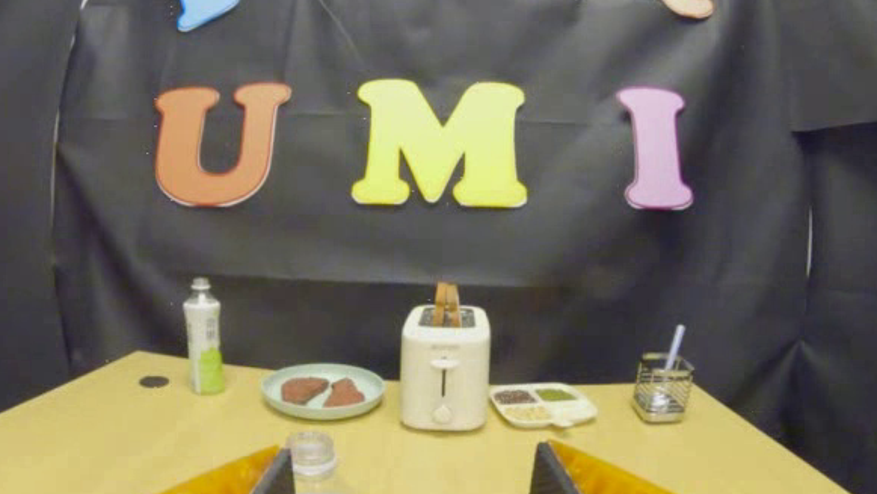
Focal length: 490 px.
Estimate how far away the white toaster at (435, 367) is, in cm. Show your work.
Actual size ≈ 11.9 cm
Edge pixels: (400, 367), (488, 367)
Size in the image = 488 − 400 = 88 px
Depth = focal length × actual size / size in the image = 490 × 11.9 / 88 = 66.3 cm
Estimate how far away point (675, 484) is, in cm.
44.8
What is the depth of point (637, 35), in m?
0.893
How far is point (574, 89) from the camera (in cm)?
91.6
